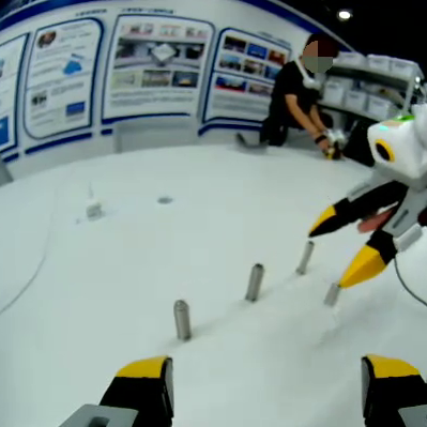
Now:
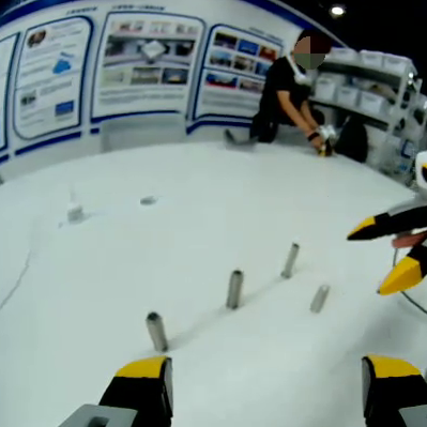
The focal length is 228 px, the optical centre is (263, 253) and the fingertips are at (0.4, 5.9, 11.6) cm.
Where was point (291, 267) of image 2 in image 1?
[306, 263]
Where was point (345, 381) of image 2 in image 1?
[350, 380]
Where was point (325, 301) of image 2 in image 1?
[338, 297]
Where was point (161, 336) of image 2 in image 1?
[185, 323]
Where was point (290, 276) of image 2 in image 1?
[305, 272]
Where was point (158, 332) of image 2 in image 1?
[184, 319]
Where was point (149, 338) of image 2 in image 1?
[174, 326]
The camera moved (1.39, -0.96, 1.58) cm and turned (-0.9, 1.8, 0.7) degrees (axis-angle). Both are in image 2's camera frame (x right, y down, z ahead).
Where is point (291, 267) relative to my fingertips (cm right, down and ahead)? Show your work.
In image 1: (306, 263)
Lens distortion: small
Without the rotation = (306, 263) rotated by (0.9, -1.8, -0.7) degrees = (299, 259)
Disparity in x = 299 - 291 = 8 px, too small to triangulate
Depth by eye ≈ 33.6 cm
Right of the camera = (x - centre x) * depth / focal length = (291 - 263) * 33.6 / 228 = 4.1 cm
Down from the camera = (y - centre y) * depth / focal length = (267 - 253) * 33.6 / 228 = 2.1 cm
Offset = (right, down, depth) - fingertips = (4.1, 2.1, 33.6) - (0.4, 5.9, 11.6) = (3.7, -3.8, 22.0) cm
Between the fingers? no
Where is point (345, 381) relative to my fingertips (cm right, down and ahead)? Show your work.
In image 1: (350, 380)
Lens distortion: too large to triangulate
Depth by eye ≈ 21.9 cm
Right of the camera ≈ 9.3 cm
Down from the camera ≈ 14.7 cm
Offset = (right, down, depth) - fingertips = (9.3, 14.7, 21.9) - (0.4, 5.9, 11.6) = (8.9, 8.8, 10.3) cm
Between the fingers? no
